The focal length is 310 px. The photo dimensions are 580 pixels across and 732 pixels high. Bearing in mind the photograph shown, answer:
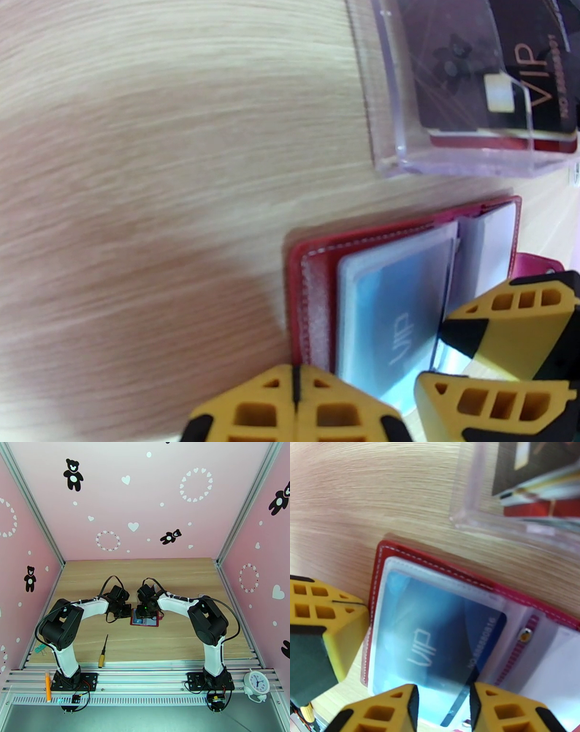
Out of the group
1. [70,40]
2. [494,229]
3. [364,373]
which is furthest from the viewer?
[494,229]

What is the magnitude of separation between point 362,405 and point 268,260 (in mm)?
46

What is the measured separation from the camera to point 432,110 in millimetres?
84

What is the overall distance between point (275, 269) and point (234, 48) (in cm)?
5.8

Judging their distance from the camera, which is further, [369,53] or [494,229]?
[494,229]

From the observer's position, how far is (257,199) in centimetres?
7.6

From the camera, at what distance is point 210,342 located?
0.077m

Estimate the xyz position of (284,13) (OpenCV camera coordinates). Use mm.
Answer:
(-2, -56, 68)

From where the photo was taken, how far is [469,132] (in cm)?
7.9

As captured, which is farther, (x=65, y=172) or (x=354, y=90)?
(x=354, y=90)

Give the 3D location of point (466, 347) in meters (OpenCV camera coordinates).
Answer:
(0.079, 0.056, 0.111)

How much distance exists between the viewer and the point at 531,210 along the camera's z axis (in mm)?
179

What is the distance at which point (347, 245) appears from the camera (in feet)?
0.295

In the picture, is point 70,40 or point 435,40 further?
point 435,40

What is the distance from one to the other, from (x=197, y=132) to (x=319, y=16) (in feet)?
0.159

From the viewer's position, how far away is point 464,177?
4.63 inches

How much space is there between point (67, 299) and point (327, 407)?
0.231 feet

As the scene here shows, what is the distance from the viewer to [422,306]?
10.7cm

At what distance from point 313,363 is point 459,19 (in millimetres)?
115

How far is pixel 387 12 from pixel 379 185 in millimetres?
58

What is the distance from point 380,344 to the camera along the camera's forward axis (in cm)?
9.7

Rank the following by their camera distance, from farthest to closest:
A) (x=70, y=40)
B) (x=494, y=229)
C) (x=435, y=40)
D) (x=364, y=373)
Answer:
(x=494, y=229), (x=364, y=373), (x=435, y=40), (x=70, y=40)

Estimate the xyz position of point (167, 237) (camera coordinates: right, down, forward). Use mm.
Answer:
(-28, 4, 67)
